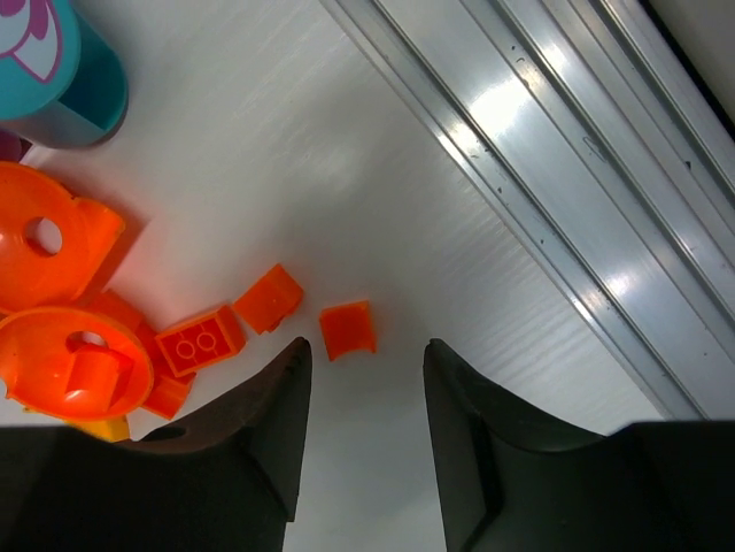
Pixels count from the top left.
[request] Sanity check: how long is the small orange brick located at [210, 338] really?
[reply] 2.6 cm
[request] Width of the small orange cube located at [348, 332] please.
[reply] 1.7 cm
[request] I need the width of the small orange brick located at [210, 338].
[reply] 1.6 cm
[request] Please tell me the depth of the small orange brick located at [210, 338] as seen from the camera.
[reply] 14.7 cm
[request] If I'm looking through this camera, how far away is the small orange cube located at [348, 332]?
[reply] 15.0 cm
